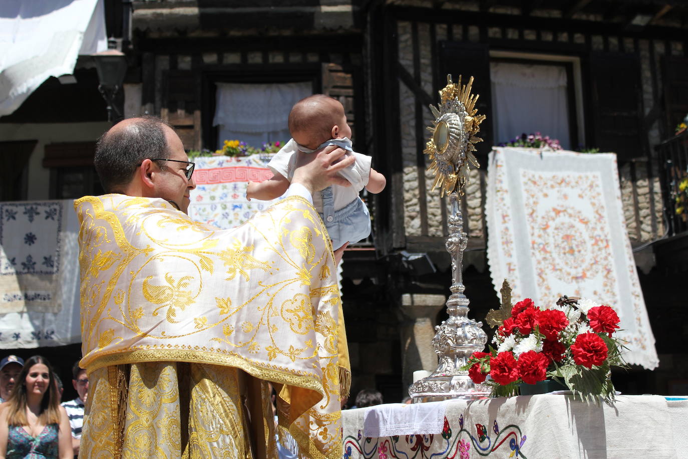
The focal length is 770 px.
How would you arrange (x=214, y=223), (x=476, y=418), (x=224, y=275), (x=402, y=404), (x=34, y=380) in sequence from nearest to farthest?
(x=224, y=275), (x=476, y=418), (x=402, y=404), (x=34, y=380), (x=214, y=223)

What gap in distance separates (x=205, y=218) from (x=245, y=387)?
7.63 meters

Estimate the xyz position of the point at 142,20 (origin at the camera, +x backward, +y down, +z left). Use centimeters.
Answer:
(-1100, -300, 289)

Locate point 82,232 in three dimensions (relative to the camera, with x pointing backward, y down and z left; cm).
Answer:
(-246, 1, 84)

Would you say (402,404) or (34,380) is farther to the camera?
(34,380)

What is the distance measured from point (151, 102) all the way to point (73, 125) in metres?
2.31

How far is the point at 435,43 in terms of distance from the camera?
10898mm

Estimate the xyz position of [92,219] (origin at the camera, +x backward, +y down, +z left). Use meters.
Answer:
(-2.43, -0.03, 0.79)

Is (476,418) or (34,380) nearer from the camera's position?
(476,418)

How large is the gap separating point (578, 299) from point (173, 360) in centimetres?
207

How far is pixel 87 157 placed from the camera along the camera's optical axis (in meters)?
12.7

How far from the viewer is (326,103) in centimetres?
310

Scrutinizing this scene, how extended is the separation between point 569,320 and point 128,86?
9.44m

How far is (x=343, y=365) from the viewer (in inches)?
102

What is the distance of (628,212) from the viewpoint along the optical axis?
11102 millimetres

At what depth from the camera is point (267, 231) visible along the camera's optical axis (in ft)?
7.73

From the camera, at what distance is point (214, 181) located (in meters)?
10.1

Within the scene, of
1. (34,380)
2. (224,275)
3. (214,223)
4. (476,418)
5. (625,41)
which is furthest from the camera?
(625,41)

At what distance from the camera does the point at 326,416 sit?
2.27m

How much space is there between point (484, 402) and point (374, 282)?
7.37 m

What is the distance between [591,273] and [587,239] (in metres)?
0.45

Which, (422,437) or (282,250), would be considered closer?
(282,250)

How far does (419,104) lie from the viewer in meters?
10.6
